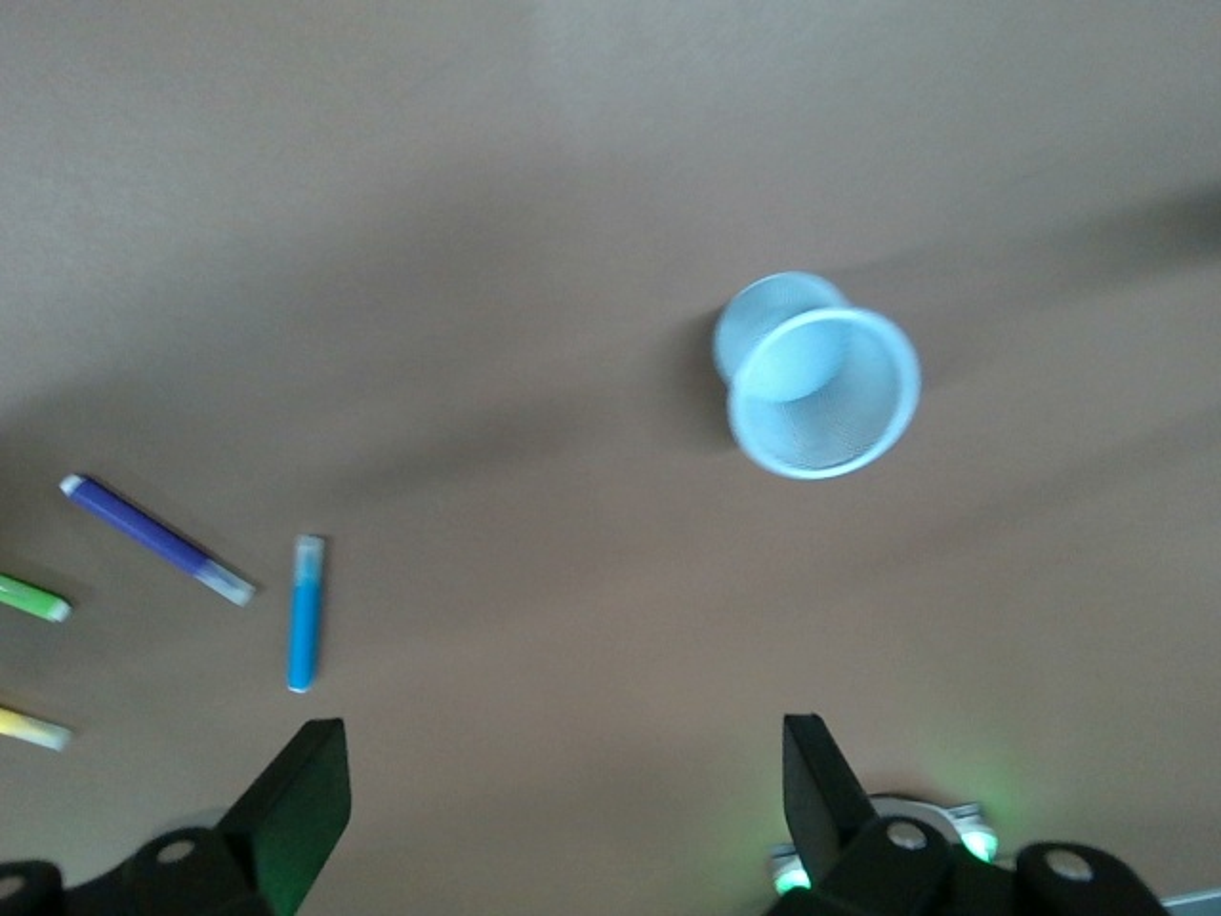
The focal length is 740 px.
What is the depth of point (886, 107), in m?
0.39
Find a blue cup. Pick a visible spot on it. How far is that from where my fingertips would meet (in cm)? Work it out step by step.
Where the fingertips would meet: pixel (566, 729), depth ≈ 16.4 cm
Blue cup: pixel (821, 373), depth ≈ 44.7 cm
Ahead = object depth - fingertip depth = 44.7 - 16.4 = 28.3 cm
Right of the fingertips ≈ 13.6 cm
Down from the fingertips ≈ -11.3 cm
Distance = √(ahead² + right² + down²) = √(28.3² + 13.6² + (-11.3)²) = 33.4 cm
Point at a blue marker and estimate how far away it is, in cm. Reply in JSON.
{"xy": [79, 487], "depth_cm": 47.0}
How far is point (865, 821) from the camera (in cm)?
11.3
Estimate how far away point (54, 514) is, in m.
0.49
